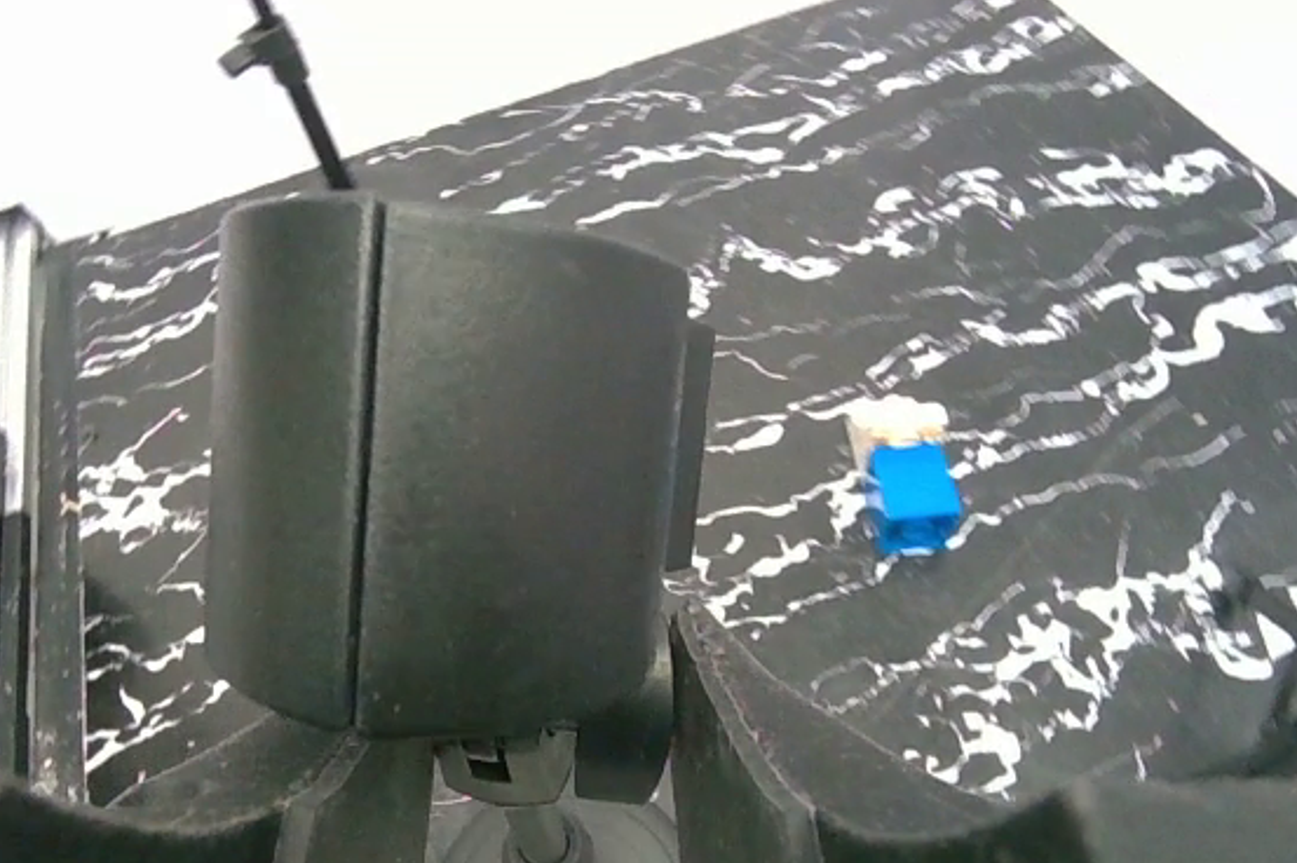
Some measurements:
### In this image, is the small blue block @ x=911, y=498 narrower than 50 millimeters?
yes

### From this vantage point, how far off is the small blue block @ x=911, y=498, in mm? Use a full sentence.
The small blue block @ x=911, y=498 sits 407 millimeters from the camera.

